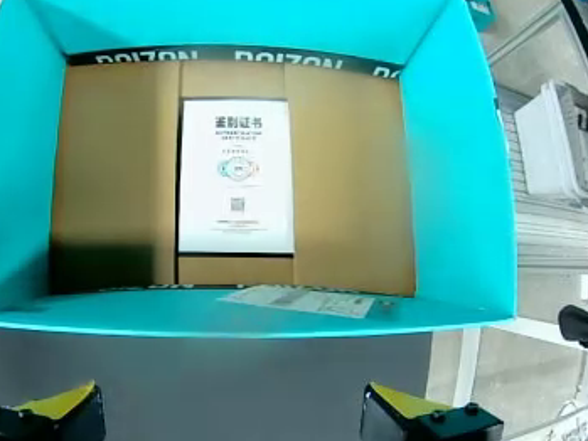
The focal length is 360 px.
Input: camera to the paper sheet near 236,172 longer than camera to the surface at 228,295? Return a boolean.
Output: true
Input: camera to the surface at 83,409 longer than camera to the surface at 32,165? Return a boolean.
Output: false
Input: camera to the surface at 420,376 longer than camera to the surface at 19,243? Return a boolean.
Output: true
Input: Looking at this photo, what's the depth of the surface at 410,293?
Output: The surface at 410,293 sits about 0.360 m away.
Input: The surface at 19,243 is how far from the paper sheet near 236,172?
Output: The distance is about 0.220 m.
